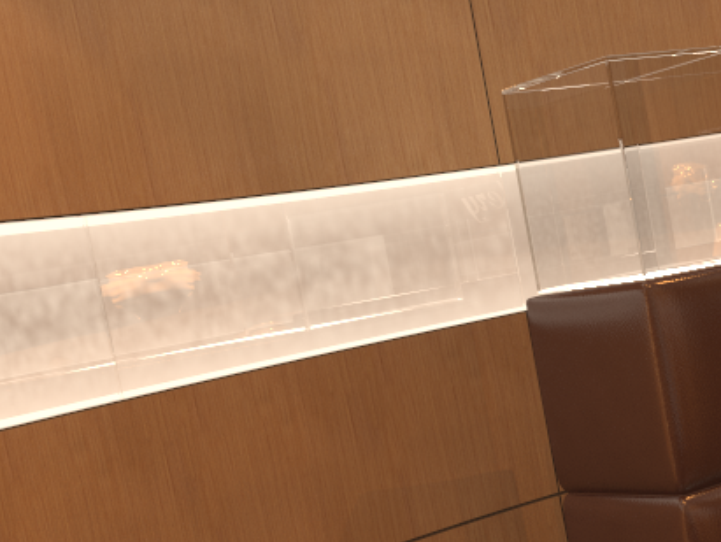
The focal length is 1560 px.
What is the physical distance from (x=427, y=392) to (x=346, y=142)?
67cm

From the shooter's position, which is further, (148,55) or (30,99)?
(148,55)

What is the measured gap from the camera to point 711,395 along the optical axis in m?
3.43

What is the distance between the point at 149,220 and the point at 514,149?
2.86 feet

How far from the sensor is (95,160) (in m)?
3.47

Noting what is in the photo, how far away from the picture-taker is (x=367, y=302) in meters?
3.98

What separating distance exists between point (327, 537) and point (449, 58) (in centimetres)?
132

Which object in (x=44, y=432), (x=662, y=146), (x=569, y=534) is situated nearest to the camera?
(x=44, y=432)

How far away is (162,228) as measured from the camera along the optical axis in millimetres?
3589

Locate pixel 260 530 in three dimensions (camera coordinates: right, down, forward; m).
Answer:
(-0.23, 0.61, 3.66)

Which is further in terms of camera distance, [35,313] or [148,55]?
[148,55]

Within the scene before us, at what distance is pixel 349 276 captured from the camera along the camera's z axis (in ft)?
13.0

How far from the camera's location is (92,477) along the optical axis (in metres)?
3.32

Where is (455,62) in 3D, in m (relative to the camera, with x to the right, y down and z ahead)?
(0.26, -0.56, 4.22)

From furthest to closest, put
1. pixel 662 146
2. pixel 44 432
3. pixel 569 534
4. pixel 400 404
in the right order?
pixel 400 404 → pixel 569 534 → pixel 662 146 → pixel 44 432

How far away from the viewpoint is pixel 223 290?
369 centimetres

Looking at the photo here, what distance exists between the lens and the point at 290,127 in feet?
12.8

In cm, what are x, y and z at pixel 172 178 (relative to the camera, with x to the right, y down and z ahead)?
(-42, -21, 363)

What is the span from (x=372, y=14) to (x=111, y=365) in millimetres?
1230

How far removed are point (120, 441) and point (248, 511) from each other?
0.40 m

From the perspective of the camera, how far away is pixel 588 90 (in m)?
3.49

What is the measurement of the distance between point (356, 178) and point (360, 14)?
0.42m

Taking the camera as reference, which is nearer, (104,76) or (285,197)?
(104,76)
